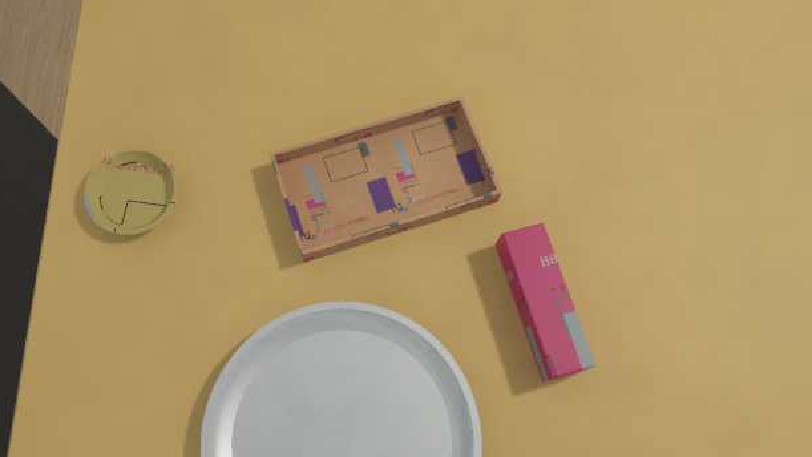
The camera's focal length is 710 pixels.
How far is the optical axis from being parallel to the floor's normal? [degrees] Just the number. 18
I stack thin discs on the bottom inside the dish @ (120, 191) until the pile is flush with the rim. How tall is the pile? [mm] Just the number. 8
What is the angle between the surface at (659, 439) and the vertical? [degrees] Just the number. 90
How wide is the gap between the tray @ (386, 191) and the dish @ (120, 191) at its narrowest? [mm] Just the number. 56
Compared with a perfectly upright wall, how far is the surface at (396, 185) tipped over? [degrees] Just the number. 90
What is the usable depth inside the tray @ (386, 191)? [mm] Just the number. 14
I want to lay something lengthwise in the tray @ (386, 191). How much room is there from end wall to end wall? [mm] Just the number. 116
